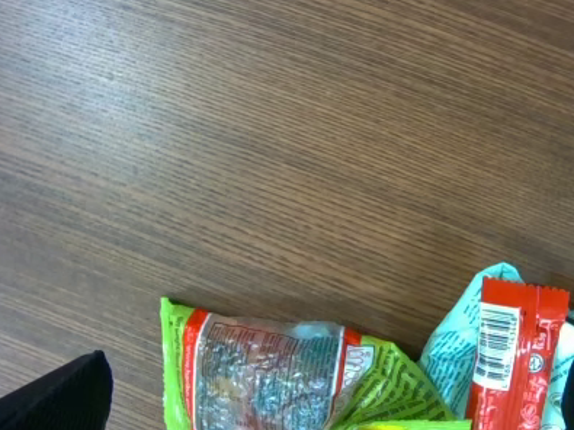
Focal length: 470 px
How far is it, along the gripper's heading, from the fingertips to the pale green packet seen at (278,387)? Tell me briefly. That'd be 8 cm.
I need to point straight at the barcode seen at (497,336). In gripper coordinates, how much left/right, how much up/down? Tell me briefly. You'd move 6 cm to the right and 5 cm down.
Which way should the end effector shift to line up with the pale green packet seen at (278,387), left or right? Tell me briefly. Confirmed: left.
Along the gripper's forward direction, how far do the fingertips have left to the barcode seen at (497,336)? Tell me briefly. 8 cm forward.
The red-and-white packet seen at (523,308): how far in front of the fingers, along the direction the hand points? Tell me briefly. The red-and-white packet seen at (523,308): 8 cm.
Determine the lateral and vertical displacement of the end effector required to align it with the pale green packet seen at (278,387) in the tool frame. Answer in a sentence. The gripper should go 3 cm to the left and 9 cm down.
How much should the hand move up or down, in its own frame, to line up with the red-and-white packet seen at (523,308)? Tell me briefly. Move the gripper 4 cm down.
